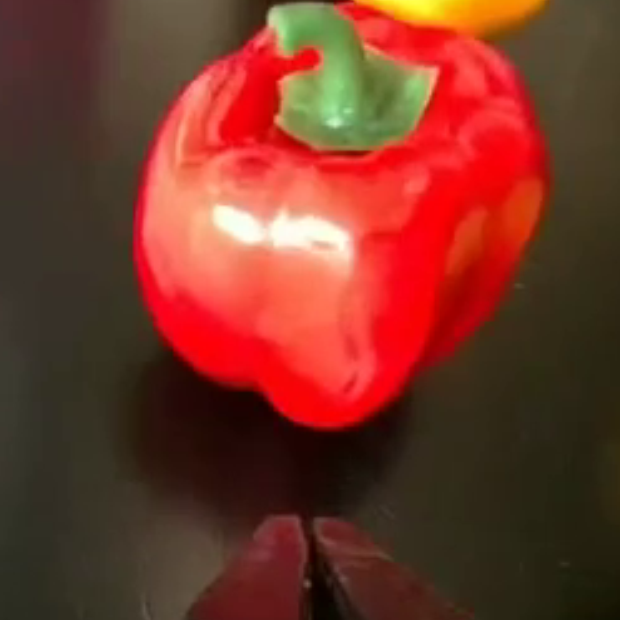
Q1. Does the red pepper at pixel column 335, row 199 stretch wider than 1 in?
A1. yes

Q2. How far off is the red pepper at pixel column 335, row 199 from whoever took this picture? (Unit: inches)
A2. 5.3

